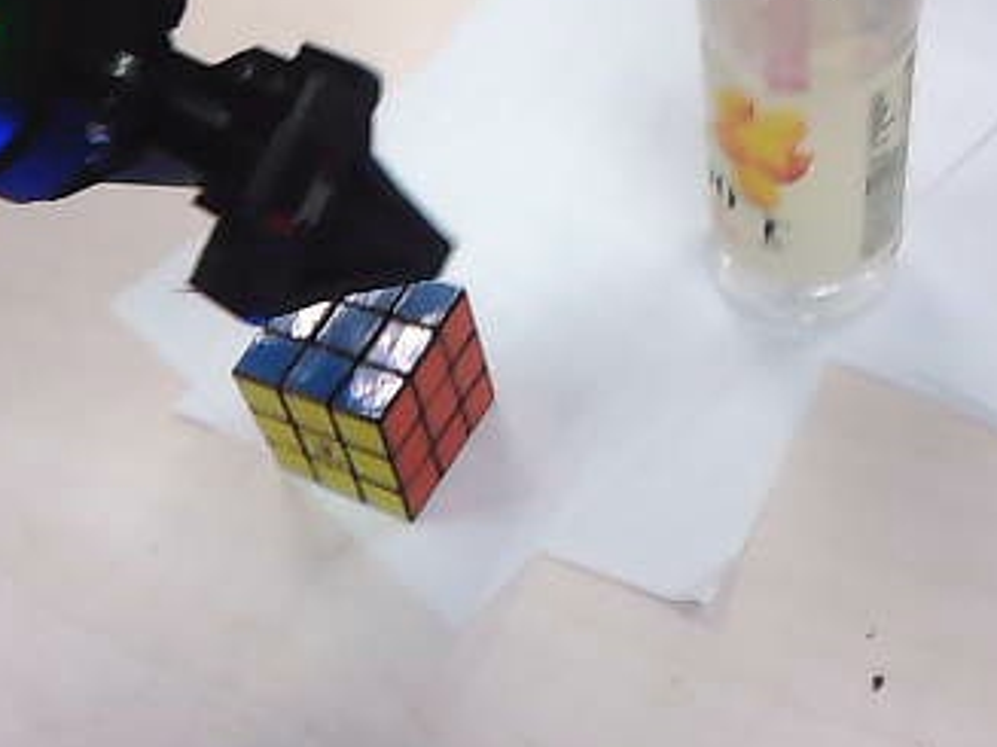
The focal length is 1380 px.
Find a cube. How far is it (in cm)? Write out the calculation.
Pixel: (367, 388)
Edge pixels: (267, 438), (487, 377)
Span in the image = sqrt((487 - 267)**2 + (438 - 377)**2) = 228 px
True span ~ 7.6 cm
Depth = focal length * true span / span in the image = 1380 * 7.6 / 228 = 46.0 cm
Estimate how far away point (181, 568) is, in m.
0.466
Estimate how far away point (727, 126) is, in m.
0.426
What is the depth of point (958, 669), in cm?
39.9
